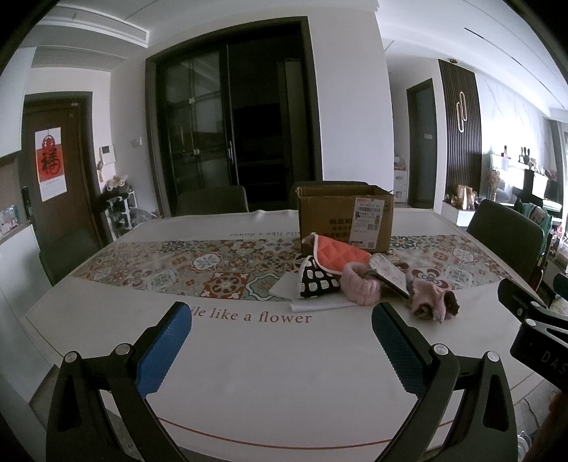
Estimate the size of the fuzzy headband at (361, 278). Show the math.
Actual size ≈ 7.4 cm
Opposite edges: (356, 304), (364, 263)
Apparent size = √((364 - 356)² + (304 - 263)²) = 42 px
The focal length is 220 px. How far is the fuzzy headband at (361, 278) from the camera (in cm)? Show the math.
Depth = focal length · actual size / apparent size = 220 · 7.4 / 42 = 38.8 cm
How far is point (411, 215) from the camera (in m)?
0.79
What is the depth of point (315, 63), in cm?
126.1
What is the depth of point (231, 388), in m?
0.24
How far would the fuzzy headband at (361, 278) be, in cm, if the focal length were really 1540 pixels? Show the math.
Depth = focal length · actual size / apparent size = 1540 · 7.4 / 42 = 271.3 cm
